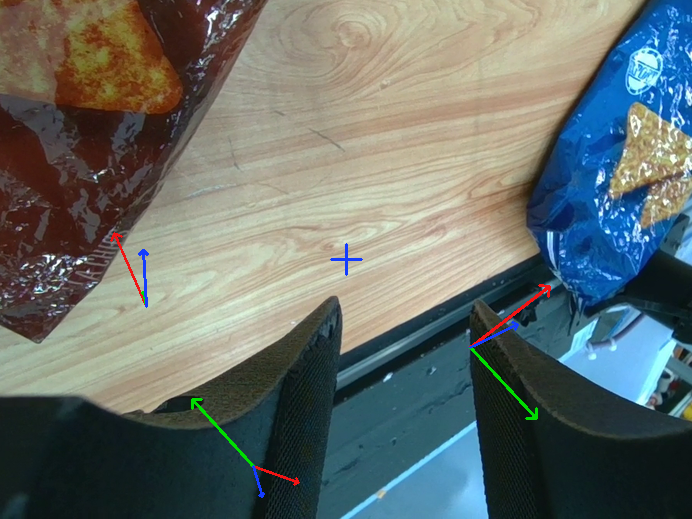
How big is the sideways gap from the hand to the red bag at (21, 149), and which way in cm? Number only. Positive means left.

+8.0

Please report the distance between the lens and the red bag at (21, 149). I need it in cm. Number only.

10.4

